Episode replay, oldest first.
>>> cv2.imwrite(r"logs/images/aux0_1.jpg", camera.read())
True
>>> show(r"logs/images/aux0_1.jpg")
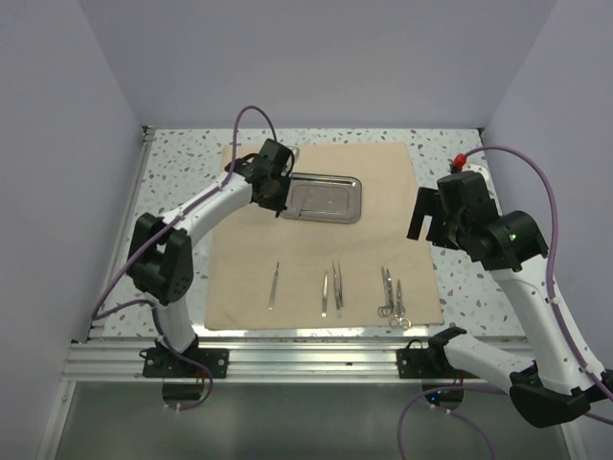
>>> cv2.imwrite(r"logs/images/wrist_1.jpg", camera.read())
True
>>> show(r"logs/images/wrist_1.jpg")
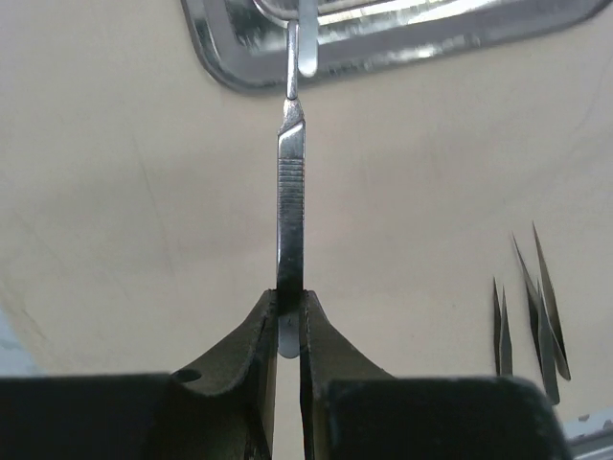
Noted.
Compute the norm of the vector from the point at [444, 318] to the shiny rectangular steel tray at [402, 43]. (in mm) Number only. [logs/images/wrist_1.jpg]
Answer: 187
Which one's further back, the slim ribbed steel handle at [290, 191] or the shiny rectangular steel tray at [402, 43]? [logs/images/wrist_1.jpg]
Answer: shiny rectangular steel tray
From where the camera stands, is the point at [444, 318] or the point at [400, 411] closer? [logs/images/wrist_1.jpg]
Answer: point at [400, 411]
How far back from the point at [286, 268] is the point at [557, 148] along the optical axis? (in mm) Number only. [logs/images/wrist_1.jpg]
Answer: 101
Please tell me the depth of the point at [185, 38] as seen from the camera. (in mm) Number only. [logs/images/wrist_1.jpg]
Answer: 207
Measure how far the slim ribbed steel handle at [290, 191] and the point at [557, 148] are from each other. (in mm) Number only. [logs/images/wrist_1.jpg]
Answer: 200
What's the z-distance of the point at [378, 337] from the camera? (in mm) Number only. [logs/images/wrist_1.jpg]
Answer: 274
